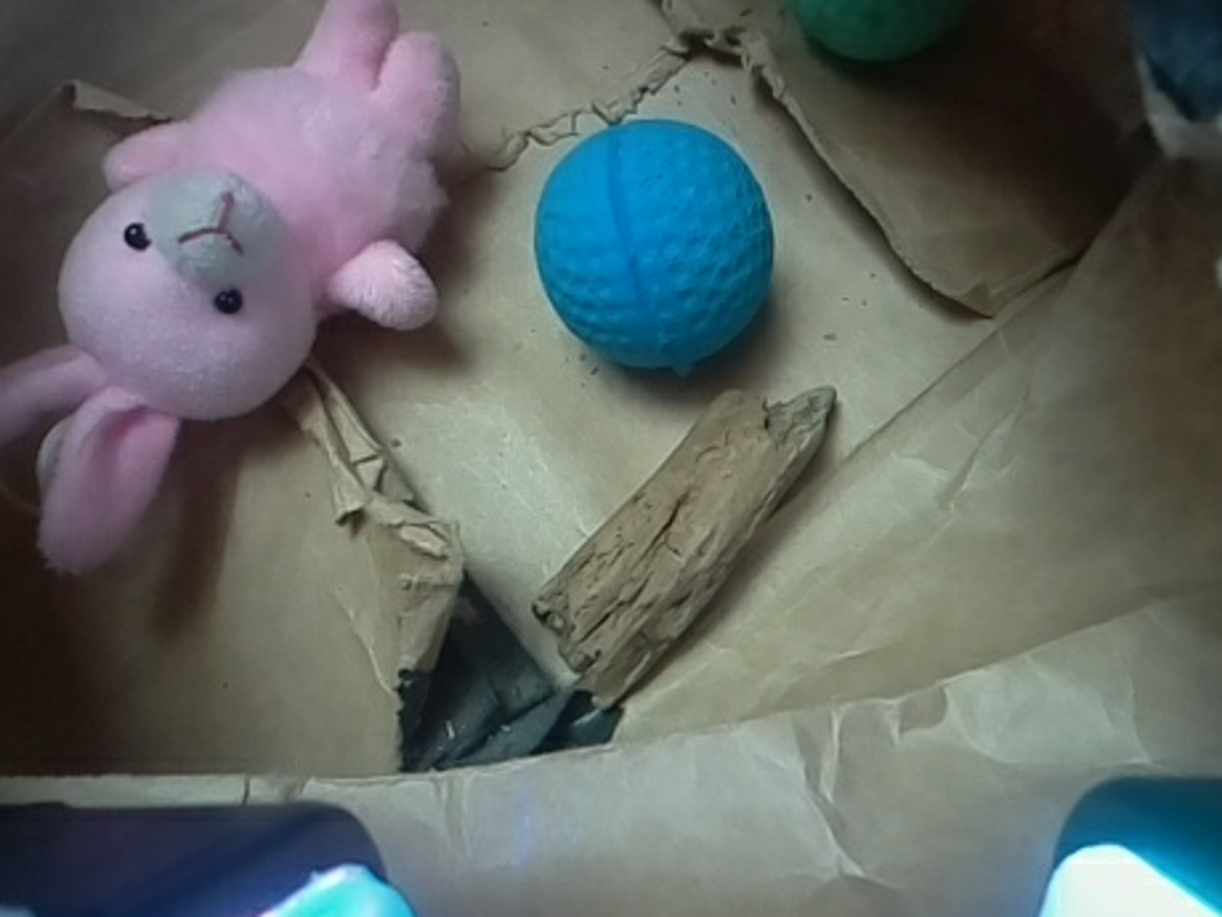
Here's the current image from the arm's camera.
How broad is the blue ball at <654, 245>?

38 millimeters

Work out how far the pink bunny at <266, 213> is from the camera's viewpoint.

128 millimeters

